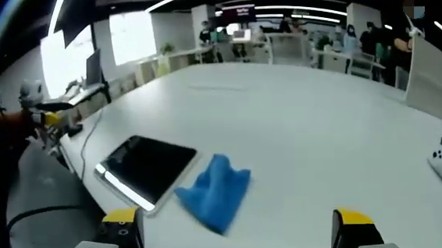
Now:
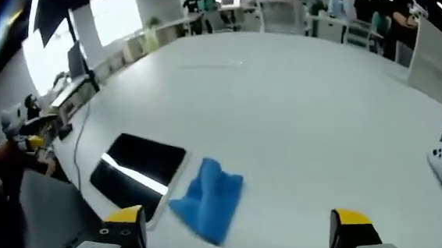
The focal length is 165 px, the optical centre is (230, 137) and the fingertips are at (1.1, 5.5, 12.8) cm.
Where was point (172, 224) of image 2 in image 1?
[176, 212]
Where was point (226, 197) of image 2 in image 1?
[234, 187]
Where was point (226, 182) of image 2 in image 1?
[234, 176]
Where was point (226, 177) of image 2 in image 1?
[234, 172]
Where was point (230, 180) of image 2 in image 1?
[238, 175]
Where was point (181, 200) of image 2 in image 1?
[188, 190]
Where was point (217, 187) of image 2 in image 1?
[225, 178]
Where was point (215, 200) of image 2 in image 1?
[222, 188]
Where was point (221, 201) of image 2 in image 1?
[228, 190]
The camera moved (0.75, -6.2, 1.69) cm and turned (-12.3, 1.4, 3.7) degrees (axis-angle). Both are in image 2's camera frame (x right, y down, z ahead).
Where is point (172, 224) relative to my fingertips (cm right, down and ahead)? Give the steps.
Same point in image 1: (176, 212)
Lens distortion: too large to triangulate
Estimated depth ≈ 21.1 cm
Right of the camera ≈ -8.6 cm
Down from the camera ≈ 13.0 cm
Offset = (right, down, depth) - fingertips = (-8.6, 13.0, 21.1) - (1.1, 5.5, 12.8) = (-9.7, 7.5, 8.3) cm
Between the fingers? no
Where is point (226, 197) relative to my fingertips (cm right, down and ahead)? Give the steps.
Same point in image 1: (234, 187)
Lens distortion: small
With the camera's turn undone = (234, 187) rotated by (12.3, -1.4, -3.7) degrees = (232, 150)
Shift in y = 150 - 197 = -47 px
Pixels from centre = 150 - 137 = 13 px
Depth = (focal length · move down - pixels from centre · move ahead) / shift = (165 · (-6.2) - 13 · 1.69) / (-47) = (-1023 - 21.97) / (-47) = -1044.97 / (-47) = 22.2 cm
Right of the camera ≈ -0.5 cm
Down from the camera ≈ 8.5 cm
Offset = (right, down, depth) - fingertips = (-0.5, 8.5, 22.2) - (1.1, 5.5, 12.8) = (-1.6, 3.0, 9.4) cm
Between the fingers? no
